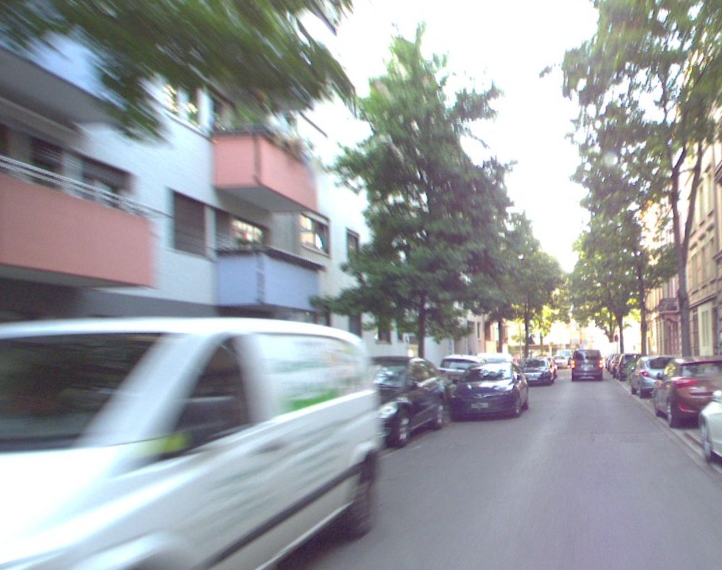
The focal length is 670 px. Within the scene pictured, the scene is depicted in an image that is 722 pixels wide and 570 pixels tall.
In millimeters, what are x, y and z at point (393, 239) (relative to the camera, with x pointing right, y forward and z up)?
(1054, 19723, 1256)

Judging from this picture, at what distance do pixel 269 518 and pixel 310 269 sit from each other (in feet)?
48.2

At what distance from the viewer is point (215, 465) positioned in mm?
3879

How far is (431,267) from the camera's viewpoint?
17.7 metres

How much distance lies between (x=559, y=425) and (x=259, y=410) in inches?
420

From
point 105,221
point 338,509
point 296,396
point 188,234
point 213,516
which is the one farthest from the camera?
point 188,234

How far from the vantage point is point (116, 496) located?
3.25 meters

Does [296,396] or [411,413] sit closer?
[296,396]

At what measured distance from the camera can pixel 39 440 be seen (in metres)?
3.31

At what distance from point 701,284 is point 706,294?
1903 mm

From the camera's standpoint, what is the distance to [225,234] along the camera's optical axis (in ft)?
58.1

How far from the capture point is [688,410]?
1186 cm

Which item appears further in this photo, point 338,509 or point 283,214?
point 283,214

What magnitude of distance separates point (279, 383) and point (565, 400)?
18859mm

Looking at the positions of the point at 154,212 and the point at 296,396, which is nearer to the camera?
the point at 296,396

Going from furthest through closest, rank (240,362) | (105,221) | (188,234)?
(188,234)
(105,221)
(240,362)

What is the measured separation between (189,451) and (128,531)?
0.62 metres

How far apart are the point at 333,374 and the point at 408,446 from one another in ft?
22.5

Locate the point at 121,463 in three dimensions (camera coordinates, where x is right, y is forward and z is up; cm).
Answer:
(-98, 333, -79)

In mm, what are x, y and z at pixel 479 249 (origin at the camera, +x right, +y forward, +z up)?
(3064, 17287, 935)

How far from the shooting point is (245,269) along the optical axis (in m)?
16.7

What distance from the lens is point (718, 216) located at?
2897cm

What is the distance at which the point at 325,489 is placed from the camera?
5.19 meters
